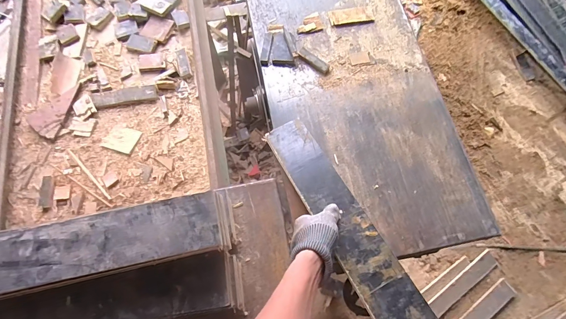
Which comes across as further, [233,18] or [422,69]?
[233,18]

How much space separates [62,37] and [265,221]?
0.753m

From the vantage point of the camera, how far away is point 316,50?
0.740 m

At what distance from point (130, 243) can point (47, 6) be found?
0.809m

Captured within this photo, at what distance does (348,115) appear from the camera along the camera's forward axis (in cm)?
68.1

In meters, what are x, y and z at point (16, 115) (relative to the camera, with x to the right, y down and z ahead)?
(-0.645, -0.106, 0.763)

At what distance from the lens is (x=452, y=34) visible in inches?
61.04

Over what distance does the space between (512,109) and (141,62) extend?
156.7cm

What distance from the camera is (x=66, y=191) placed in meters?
0.713

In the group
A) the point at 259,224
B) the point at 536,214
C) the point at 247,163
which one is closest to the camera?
the point at 259,224

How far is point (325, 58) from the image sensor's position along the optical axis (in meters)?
0.732

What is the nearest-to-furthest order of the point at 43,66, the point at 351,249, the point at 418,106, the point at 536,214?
the point at 351,249, the point at 418,106, the point at 43,66, the point at 536,214

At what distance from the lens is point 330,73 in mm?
714

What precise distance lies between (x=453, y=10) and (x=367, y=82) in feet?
4.007

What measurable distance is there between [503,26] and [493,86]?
289 mm

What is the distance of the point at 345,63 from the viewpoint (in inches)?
28.31

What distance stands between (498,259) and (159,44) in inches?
57.05

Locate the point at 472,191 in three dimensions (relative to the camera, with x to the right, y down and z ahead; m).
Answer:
(0.370, 0.063, 0.616)

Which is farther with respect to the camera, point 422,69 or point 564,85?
point 564,85

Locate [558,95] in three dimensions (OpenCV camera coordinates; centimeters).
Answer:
(128.2, -29.9, 146.4)

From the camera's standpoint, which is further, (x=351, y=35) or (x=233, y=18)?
(x=233, y=18)

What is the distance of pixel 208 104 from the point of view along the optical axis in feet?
2.496

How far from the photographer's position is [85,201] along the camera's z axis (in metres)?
0.703
